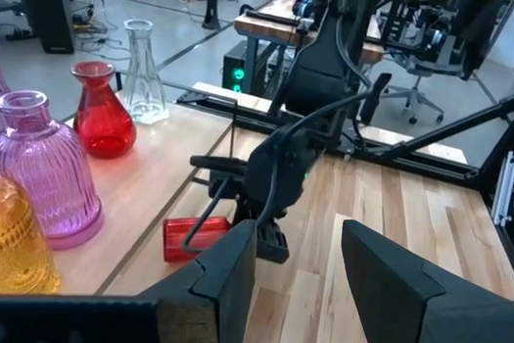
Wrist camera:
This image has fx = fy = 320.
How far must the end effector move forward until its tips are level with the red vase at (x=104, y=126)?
26.6 centimetres from the fingertips.

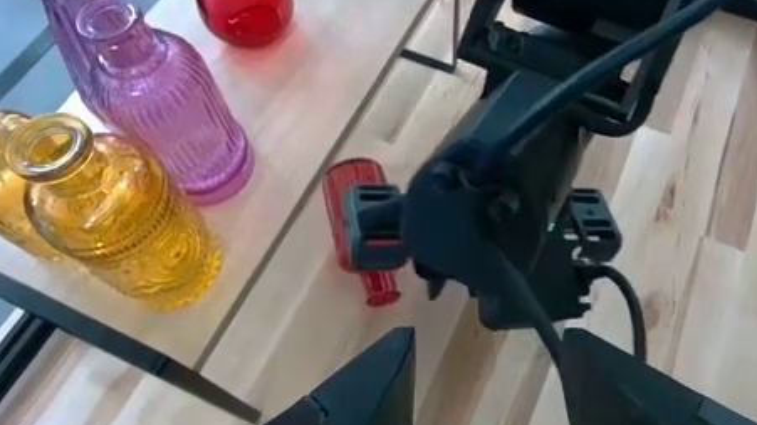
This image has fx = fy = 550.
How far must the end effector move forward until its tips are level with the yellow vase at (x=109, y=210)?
14.2 centimetres from the fingertips.

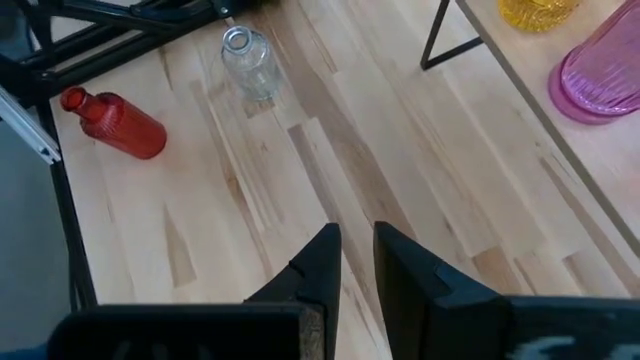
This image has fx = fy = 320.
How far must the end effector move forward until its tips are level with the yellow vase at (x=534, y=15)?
20.0 centimetres from the fingertips.

